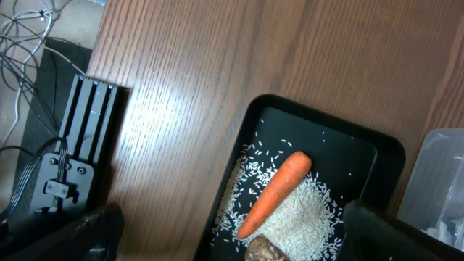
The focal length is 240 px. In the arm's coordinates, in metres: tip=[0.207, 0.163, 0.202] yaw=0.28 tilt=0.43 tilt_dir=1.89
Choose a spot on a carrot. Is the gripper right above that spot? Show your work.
Carrot: pixel (287, 178)
Spot straight below the gripper: (235, 153)
Offset right in the image ~ 0.062 m
Offset up in the image ~ -0.028 m
Image right, in the arm's axes = (cos(yaw), sin(yaw)) = (cos(0.28), sin(0.28)) = (0.961, 0.276)
Image up, in the arm's axes = (-sin(yaw), cos(yaw)) = (-0.276, 0.961)
Move = offset right * image right + offset up * image up = 0.062 * (0.961, 0.276) + (-0.028) * (-0.276, 0.961) = (0.067, -0.010) m
Target = tip + move = (0.207, 0.163) + (0.067, -0.010) = (0.274, 0.153) m
Length of the move = sqrt(0.067**2 + (-0.010)**2) = 0.068 m
Lined up (within 0.02 m)? 0.068 >= 0.02, so no
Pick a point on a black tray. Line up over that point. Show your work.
Black tray: pixel (358, 156)
Spot straight below the gripper: (235, 153)
Offset right in the image ~ 0.156 m
Offset up in the image ~ -0.004 m
Image right, in the arm's axes = (cos(yaw), sin(yaw)) = (cos(0.28), sin(0.28)) = (0.961, 0.276)
Image up, in the arm's axes = (-sin(yaw), cos(yaw)) = (-0.276, 0.961)
Move = offset right * image right + offset up * image up = 0.156 * (0.961, 0.276) + (-0.004) * (-0.276, 0.961) = (0.151, 0.039) m
Target = tip + move = (0.207, 0.163) + (0.151, 0.039) = (0.358, 0.202) m
Length of the move = sqrt(0.151**2 + 0.039**2) = 0.156 m
Lined up before moving (within 0.02 m)? 0.156 >= 0.02, so no
